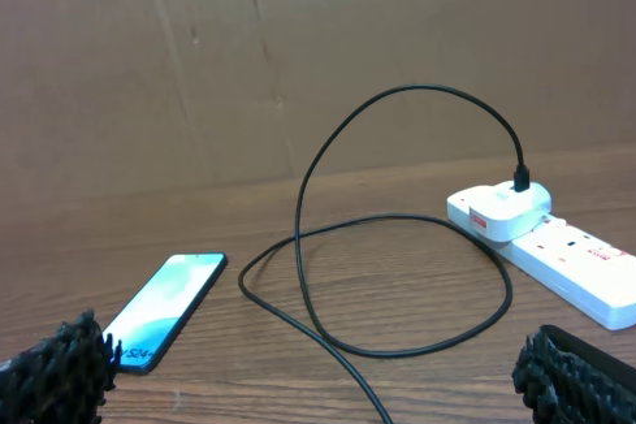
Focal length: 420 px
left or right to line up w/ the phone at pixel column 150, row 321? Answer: left
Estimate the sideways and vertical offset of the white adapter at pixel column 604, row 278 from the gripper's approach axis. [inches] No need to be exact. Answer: right 8 in and down 5 in
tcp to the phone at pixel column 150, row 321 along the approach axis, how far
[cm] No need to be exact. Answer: 23 cm
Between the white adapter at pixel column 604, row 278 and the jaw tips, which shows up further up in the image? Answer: the white adapter at pixel column 604, row 278
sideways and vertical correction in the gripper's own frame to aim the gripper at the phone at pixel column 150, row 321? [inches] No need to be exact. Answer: left 6 in and down 8 in
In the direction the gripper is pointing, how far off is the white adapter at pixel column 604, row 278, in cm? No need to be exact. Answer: 18 cm
